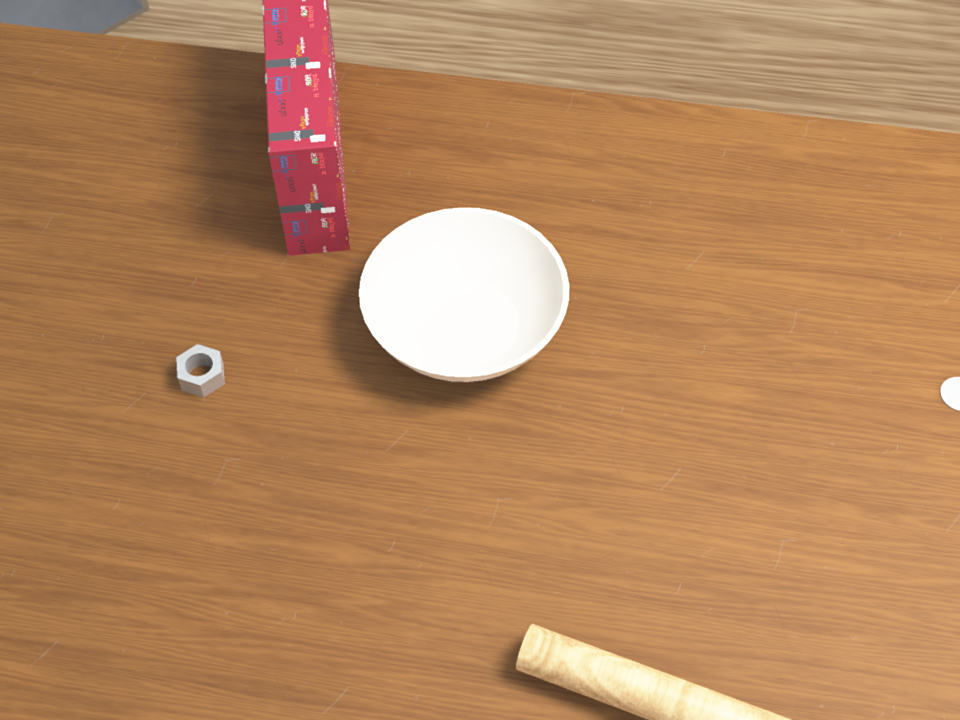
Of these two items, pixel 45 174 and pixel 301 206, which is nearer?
pixel 301 206

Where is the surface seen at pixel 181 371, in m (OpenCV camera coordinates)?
(-0.176, 0.007, 0.859)

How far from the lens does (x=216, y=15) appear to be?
77.91 inches

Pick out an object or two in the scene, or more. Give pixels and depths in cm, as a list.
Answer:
- box (305, 125): 85.2 cm
- nut (197, 360): 87.2 cm

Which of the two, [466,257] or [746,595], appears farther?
[466,257]

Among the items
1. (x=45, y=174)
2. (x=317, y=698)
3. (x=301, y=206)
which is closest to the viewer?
(x=317, y=698)

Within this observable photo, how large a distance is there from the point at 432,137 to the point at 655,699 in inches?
16.54

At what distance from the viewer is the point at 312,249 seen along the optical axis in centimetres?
91.9

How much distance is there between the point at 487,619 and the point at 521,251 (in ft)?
0.767

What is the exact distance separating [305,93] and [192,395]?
19.2cm

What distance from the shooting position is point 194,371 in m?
0.875

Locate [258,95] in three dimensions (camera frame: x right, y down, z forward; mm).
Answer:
(-152, -182, 1001)

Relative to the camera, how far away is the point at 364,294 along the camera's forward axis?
85.7cm

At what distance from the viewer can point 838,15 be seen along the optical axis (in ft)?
6.450

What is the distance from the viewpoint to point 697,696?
2.403 feet

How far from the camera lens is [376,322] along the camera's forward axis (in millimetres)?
859

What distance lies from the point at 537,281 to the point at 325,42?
19.5cm

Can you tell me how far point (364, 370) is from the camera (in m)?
0.874
